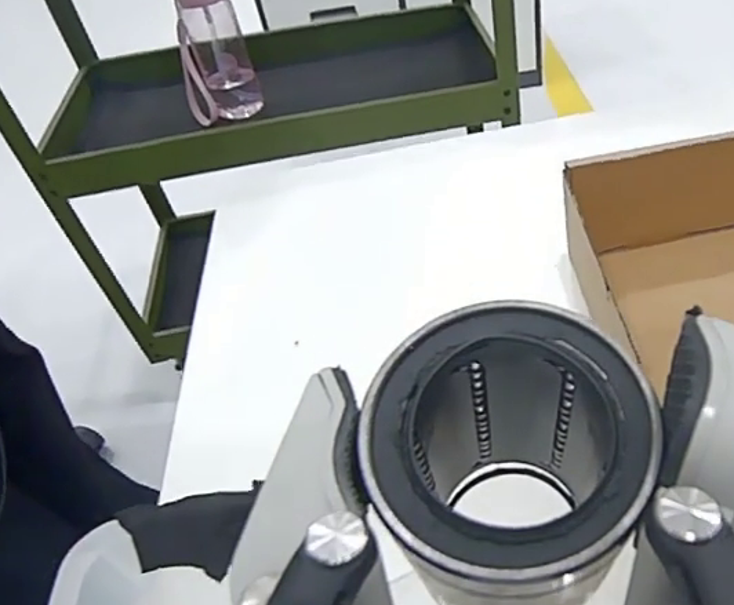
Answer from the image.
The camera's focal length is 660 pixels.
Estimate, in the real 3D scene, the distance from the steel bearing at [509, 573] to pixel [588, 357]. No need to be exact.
They're about 0.04 m apart.

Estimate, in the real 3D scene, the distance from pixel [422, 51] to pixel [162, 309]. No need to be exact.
They're about 0.61 m apart.

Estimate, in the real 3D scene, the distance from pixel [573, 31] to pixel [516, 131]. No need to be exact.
They're about 1.73 m apart.

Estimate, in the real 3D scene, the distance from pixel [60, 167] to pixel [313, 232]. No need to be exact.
They're about 0.61 m apart.

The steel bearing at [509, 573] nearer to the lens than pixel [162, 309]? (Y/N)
Y

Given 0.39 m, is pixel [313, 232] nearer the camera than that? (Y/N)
N

